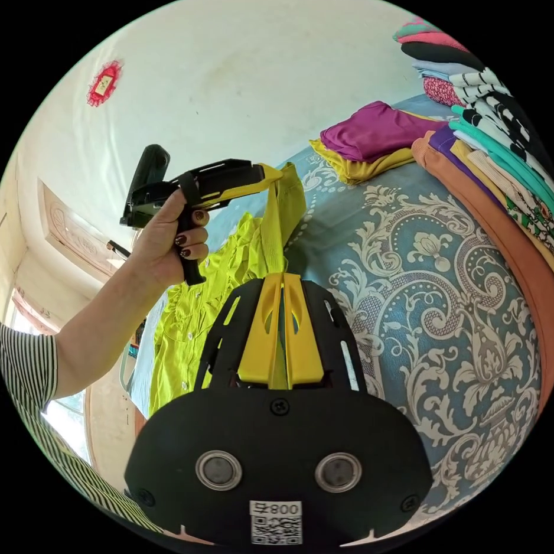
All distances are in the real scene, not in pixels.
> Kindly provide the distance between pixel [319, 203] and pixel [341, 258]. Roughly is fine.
14 centimetres
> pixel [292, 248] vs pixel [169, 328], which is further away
pixel [169, 328]
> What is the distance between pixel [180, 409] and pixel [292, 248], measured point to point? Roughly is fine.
25 centimetres
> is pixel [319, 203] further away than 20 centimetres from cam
yes
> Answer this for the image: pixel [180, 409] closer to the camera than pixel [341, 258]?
yes
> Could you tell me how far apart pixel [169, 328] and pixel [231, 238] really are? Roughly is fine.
33 centimetres
